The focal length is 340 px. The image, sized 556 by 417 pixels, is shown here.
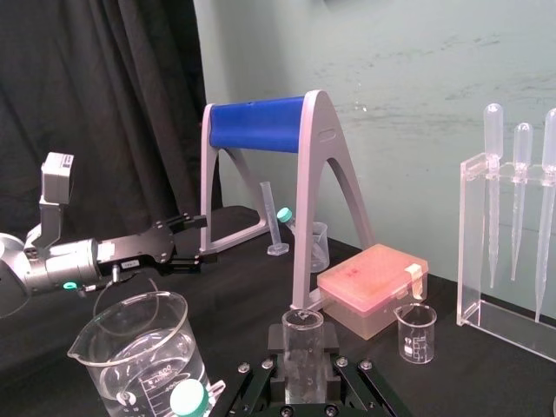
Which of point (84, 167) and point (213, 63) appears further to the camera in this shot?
point (213, 63)

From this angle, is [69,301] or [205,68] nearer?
[69,301]

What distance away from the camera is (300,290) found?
438mm

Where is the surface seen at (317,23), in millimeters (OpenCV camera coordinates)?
(89, -473, 841)

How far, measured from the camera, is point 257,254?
637mm

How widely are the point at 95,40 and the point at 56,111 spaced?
26.1 centimetres

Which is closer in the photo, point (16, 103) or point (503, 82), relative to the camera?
point (503, 82)

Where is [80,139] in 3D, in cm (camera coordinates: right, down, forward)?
(-66.2, -24.6, 111.8)

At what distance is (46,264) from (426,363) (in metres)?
0.444

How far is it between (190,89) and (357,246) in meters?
0.775

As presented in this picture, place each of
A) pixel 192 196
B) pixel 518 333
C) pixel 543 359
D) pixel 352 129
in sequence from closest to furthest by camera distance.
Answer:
pixel 543 359
pixel 518 333
pixel 352 129
pixel 192 196

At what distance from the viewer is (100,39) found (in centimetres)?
98.4

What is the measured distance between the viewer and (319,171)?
0.413 metres

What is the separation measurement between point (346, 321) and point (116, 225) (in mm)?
1067

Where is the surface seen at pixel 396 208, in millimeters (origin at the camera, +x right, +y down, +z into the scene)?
(282, -15, 838)

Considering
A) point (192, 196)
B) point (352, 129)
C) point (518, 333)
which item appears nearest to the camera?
point (518, 333)

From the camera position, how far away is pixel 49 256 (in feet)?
1.351

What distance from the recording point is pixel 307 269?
1.425ft

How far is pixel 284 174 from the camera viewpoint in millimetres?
1167

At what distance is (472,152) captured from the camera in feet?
2.115

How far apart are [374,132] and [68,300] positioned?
0.725m

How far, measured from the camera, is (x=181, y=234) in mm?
791

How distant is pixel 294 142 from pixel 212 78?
1087mm
